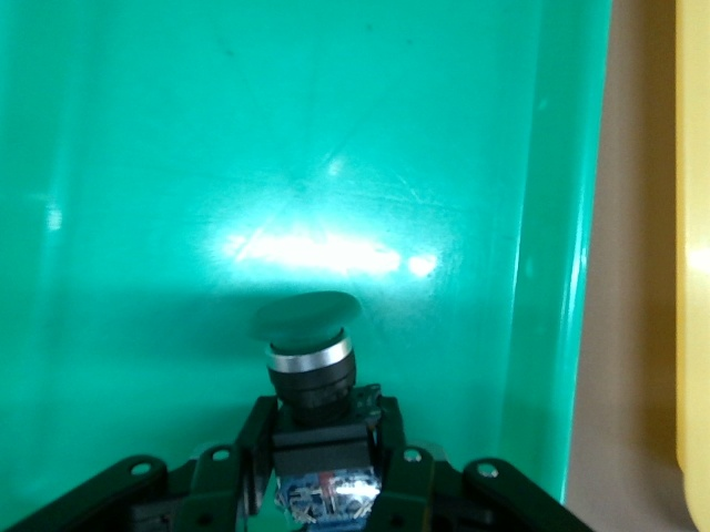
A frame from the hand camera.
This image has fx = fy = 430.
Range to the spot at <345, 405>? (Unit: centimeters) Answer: 14.1 cm, roughly.
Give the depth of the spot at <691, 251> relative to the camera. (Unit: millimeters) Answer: Depth: 186 mm.
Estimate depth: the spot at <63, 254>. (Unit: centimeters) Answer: Estimated at 18.5 cm.
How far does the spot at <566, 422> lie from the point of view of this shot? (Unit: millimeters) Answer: Estimated at 183 mm.
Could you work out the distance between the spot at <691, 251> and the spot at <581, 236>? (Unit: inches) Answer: 1.9 in or so.
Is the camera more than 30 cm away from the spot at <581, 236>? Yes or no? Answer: no
